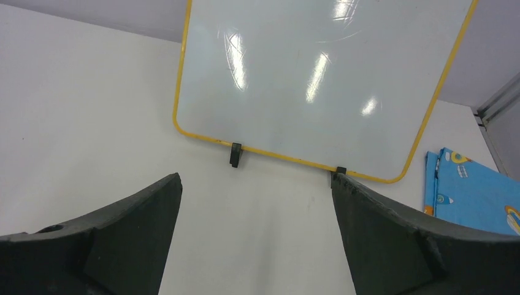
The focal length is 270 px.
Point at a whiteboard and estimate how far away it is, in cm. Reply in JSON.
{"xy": [311, 76], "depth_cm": 35.3}
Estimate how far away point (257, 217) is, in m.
0.36
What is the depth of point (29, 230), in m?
0.32
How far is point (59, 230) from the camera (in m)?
0.07
